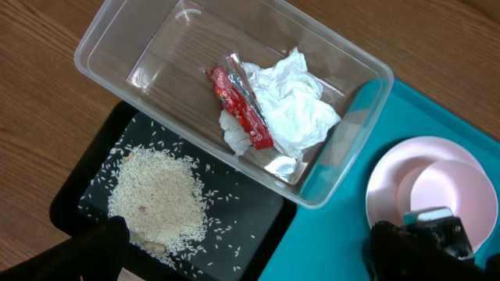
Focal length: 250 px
In 3D, how far are the fingertips from the black tray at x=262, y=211?
(A) 109 mm
(B) 173 mm
(C) 276 mm
(D) 68 mm
C
Is the pink plate at x=423, y=151 inside 200 mm of the manipulator's finger tips?
(A) Yes
(B) No
B
Within 50 mm, is the end effector aimed at the white tissue at x=301, y=117?
(A) No
(B) Yes
A
The white tissue at x=301, y=117: how far in front of the fingers, along the direction the hand points?
(A) 924 mm
(B) 487 mm
(C) 256 mm
C
From the fingertips, how far forward (along the gripper axis) is the red wrapper?
(A) 247 mm
(B) 521 mm
(C) 117 mm
A
Is the red wrapper leftwards compared to the claw?
(A) Yes
(B) No
A
